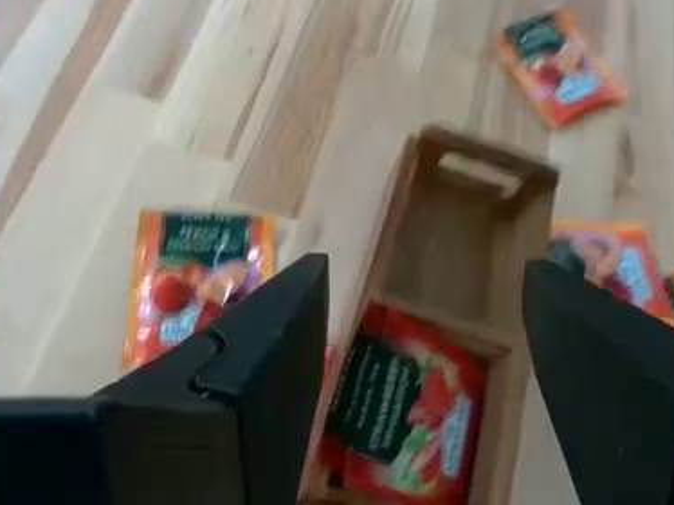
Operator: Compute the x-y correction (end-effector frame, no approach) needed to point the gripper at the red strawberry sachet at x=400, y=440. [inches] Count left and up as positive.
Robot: 0.2, -4.7
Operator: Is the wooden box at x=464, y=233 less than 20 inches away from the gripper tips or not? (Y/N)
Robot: Y.
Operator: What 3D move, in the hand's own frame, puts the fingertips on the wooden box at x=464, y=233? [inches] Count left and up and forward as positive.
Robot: -1.2, -3.0, 7.5
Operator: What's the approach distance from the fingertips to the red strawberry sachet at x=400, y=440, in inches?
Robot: 3.4
